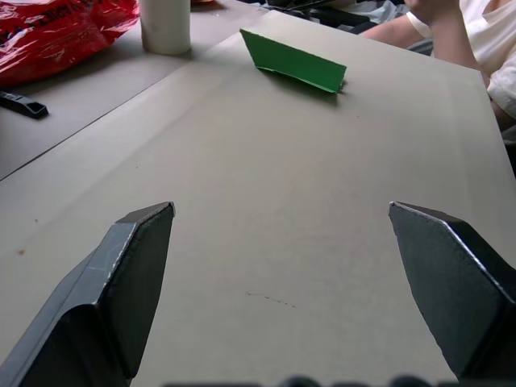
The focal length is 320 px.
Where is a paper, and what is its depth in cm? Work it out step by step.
Location: (271, 56)
Edges: (247, 47), (342, 81)
Size in pixels = √((342 − 247)² + (81 − 47)²) = 101 px
Physical size ≈ 12.8 cm
Distance from the camera = focal length × physical size / size in pixels = 320 × 12.8 / 101 = 40.6 cm
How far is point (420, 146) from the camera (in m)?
0.335
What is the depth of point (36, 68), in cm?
31.2
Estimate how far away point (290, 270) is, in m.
0.203
